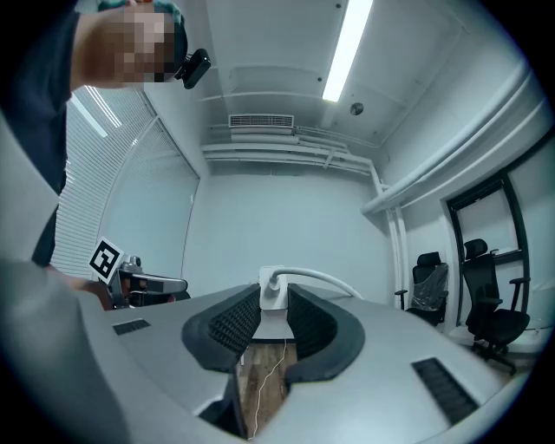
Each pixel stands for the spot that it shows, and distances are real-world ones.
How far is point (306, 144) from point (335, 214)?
124.4 cm

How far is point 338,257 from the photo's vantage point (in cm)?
187.7

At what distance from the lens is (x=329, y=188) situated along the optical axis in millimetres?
2260

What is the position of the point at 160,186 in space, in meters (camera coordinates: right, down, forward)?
(-1.195, -0.329, 1.090)

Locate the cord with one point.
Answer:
[325, 278]

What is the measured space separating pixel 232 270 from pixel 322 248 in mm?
1357

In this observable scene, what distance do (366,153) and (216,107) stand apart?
3.03 m

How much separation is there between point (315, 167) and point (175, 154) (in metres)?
2.28

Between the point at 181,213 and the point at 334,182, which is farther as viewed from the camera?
the point at 334,182

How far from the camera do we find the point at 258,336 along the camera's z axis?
147.3cm

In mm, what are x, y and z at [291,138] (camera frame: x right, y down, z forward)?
(246, -1205, 1784)

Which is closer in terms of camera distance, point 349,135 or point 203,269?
point 203,269

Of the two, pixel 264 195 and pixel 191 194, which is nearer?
pixel 191 194

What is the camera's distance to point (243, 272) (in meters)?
1.73

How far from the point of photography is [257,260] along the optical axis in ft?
5.89

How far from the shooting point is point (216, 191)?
6.875 ft

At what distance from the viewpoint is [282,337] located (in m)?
1.49

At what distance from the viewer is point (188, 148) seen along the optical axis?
4.806 feet
